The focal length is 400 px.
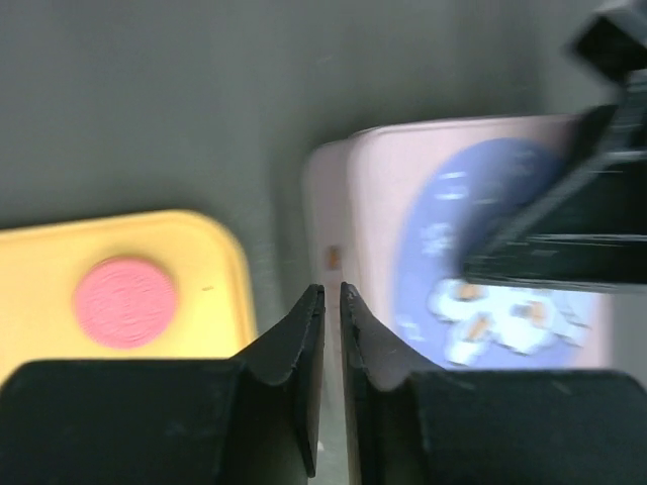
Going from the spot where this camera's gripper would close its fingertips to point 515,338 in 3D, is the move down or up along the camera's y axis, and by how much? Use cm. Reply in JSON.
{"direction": "down", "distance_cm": 3.7}

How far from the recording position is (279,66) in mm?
215

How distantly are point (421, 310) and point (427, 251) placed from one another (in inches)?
1.17

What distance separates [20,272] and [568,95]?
380mm

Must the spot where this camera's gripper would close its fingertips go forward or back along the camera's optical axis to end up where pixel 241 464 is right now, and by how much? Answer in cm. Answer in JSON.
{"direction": "back", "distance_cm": 10.3}

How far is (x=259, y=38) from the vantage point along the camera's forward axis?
20.9 centimetres

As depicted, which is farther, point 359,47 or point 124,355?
point 359,47

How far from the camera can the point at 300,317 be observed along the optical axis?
108 millimetres

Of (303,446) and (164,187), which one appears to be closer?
(303,446)

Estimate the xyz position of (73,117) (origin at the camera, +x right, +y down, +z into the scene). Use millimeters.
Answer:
(-117, -57, 179)

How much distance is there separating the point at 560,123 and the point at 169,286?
0.757 ft

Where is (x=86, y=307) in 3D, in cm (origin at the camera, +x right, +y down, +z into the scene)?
(-11.3, 3.0, 18.3)

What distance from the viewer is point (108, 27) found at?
181mm

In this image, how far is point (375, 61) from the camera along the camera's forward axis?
0.238m

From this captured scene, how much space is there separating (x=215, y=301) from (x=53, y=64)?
5.21 inches

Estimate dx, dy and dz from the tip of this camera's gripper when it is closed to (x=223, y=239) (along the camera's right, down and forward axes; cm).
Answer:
(-5.6, -2.1, 5.8)

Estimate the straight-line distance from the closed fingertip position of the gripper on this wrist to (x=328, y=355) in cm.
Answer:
10.6

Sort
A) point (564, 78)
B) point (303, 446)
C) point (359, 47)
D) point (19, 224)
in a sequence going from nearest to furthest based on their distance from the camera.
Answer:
point (303, 446), point (19, 224), point (359, 47), point (564, 78)

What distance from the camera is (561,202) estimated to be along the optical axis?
18.1cm

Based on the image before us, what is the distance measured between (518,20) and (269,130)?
20.7 cm

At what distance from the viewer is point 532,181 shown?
0.217m

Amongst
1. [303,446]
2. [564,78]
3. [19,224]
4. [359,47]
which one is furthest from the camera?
[564,78]

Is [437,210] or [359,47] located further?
[359,47]

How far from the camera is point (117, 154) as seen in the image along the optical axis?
0.616 feet

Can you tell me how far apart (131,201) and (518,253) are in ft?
0.618

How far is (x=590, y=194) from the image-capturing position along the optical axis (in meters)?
0.178

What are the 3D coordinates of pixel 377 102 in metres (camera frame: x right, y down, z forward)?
(0.030, -0.086, 0.242)
